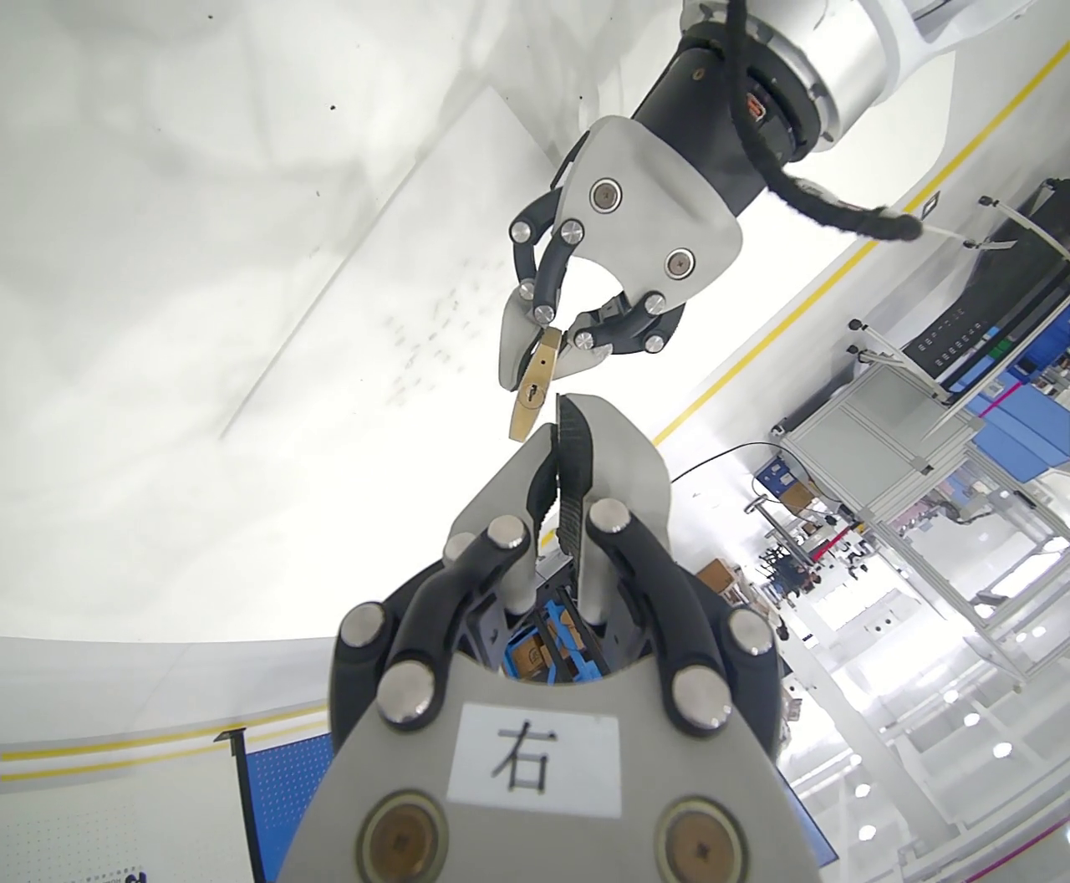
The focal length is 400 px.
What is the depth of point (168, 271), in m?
0.203
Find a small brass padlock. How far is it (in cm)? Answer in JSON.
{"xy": [531, 386], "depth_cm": 17.3}
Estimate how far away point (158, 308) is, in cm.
21.1
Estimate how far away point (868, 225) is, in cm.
10.5
